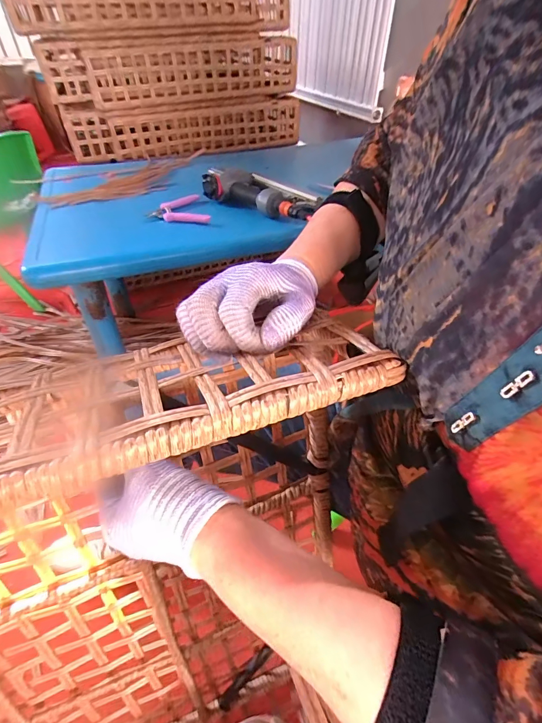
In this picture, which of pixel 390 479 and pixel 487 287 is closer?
pixel 487 287

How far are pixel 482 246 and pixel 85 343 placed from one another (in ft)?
3.926

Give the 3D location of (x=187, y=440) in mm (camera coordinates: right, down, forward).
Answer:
(-48, 45, 204)

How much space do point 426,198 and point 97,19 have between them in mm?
1126

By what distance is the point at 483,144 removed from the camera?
188mm

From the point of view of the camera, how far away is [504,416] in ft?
0.596

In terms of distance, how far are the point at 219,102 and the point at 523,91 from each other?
46.08 inches

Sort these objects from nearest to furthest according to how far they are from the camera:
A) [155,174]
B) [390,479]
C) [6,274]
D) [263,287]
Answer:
[263,287], [390,479], [155,174], [6,274]

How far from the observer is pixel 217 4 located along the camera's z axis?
0.923 meters

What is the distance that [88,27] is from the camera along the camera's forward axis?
897mm

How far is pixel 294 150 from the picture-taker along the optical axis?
1.125 metres

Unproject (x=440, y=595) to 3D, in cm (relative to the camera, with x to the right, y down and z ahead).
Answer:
(13.3, 18.4, 27.9)

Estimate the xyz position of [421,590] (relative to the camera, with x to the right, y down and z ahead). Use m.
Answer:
(0.121, 0.184, 0.287)

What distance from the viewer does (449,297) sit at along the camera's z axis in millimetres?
201

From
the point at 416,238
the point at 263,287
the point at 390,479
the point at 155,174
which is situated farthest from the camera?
the point at 155,174

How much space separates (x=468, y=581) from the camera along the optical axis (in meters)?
0.271

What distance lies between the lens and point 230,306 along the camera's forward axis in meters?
0.254

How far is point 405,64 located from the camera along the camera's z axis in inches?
55.11

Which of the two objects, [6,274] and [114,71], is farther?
[6,274]

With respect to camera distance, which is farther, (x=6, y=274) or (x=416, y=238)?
(x=6, y=274)

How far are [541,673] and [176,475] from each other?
0.715 feet

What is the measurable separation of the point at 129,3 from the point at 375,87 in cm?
97.3

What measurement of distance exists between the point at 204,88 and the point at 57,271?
2.611ft
